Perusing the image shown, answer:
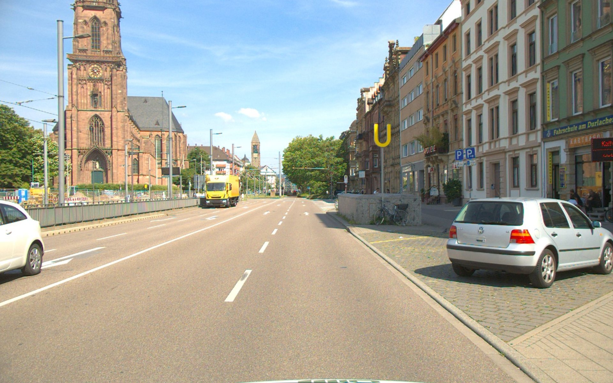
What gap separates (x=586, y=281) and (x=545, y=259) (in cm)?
117

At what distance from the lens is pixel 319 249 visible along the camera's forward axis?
45.4 ft

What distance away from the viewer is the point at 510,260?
326 inches

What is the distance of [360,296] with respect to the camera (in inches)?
299

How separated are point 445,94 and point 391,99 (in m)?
30.0

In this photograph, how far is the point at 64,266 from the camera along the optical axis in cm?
1061

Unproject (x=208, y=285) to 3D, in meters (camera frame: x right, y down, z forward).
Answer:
(-1.68, 1.51, 8.35)

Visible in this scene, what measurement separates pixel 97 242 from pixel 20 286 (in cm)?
848

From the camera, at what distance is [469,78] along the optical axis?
4122 centimetres

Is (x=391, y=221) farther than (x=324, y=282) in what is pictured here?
Yes

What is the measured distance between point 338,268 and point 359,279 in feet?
3.78

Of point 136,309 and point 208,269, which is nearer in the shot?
point 136,309

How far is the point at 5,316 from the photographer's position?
6147mm

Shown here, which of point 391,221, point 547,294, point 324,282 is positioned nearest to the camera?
point 547,294

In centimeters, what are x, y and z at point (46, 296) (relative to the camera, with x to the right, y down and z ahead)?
(-382, 148, 742)

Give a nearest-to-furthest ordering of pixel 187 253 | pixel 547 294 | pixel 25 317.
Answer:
pixel 25 317
pixel 547 294
pixel 187 253

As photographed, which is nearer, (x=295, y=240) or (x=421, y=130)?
(x=295, y=240)

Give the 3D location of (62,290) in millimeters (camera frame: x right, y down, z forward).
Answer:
(-3829, 1502, 7931)

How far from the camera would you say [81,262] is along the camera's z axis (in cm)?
1102

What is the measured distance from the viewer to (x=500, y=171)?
34989mm

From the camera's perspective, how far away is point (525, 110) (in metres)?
31.4

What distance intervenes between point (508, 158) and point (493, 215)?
2579cm

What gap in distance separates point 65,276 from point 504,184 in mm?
30726
